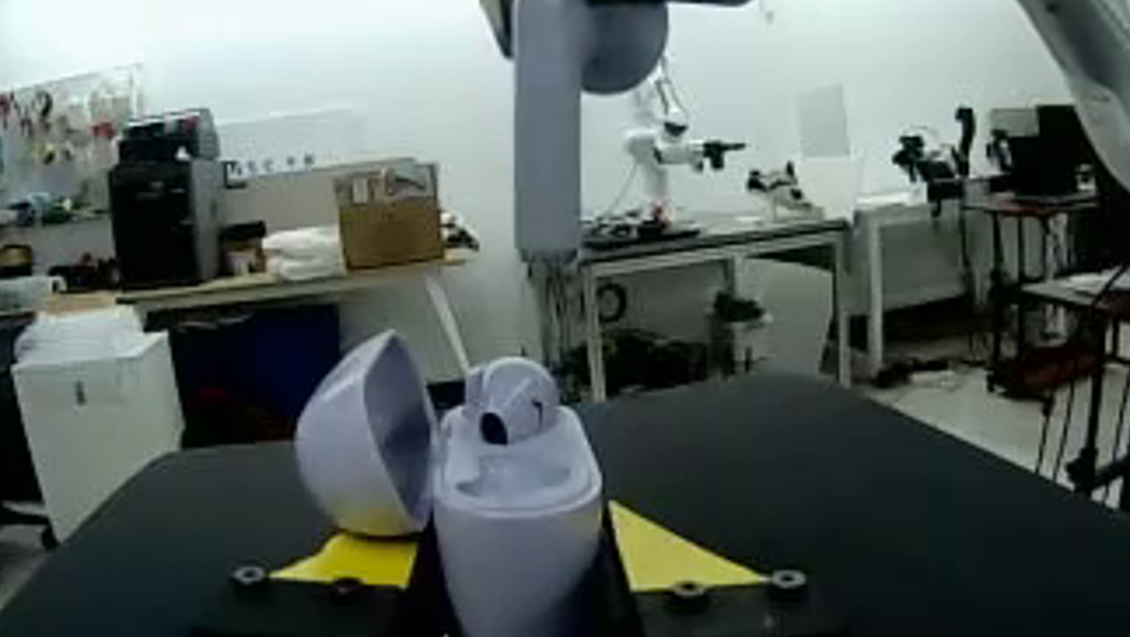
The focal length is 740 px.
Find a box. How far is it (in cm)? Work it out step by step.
Position in the image: (390, 208)
Endpoints: (341, 220), (439, 208)
Size in pixels = √((439 - 341)² + (220 - 208)²) = 99 px
True size ≈ 33.2 cm
Depth = focal length · true size / size in pixels = 740 · 33.2 / 99 = 248.2 cm
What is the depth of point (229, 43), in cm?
301.0
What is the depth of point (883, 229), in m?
3.316
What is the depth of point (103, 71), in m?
2.934
